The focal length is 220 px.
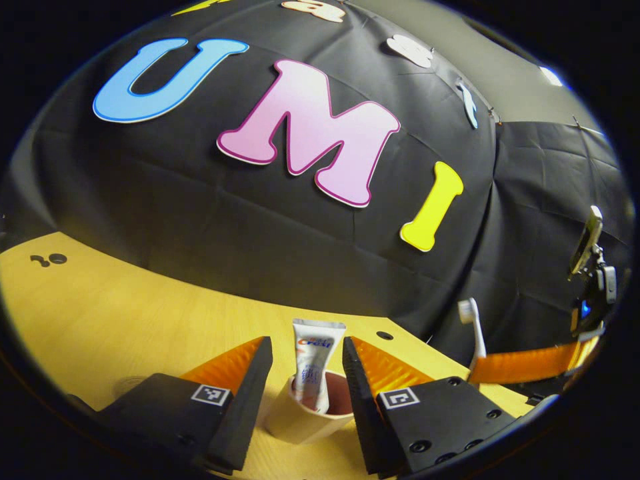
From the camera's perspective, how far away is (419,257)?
0.62 m

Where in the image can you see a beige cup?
(302, 420)

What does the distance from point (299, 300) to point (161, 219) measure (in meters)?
0.41

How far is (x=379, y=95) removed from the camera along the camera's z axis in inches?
16.82

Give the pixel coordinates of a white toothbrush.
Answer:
[475,322]

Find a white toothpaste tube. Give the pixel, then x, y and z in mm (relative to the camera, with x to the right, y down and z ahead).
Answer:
[316, 363], at (-2, 128, 167)

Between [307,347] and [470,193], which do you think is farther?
[470,193]

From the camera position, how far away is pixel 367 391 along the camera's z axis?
0.246 feet

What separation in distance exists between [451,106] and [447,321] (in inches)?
36.53

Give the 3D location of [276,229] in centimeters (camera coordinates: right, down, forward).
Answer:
(-9.6, -2.6, 46.2)

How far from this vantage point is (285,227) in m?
0.47

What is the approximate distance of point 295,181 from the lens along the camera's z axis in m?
0.44

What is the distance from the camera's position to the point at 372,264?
1.899ft

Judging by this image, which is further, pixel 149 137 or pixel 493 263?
pixel 493 263

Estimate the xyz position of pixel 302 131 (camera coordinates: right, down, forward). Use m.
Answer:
(-0.035, -0.262, 0.402)

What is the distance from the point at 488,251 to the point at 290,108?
0.88 metres

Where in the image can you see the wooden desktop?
(106, 314)

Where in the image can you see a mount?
(586, 243)

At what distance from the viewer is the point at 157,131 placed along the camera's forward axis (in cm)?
28.0

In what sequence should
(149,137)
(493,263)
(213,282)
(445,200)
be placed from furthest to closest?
(493,263) > (445,200) > (213,282) > (149,137)

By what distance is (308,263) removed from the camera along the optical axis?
51.7 centimetres

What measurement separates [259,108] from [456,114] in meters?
0.67
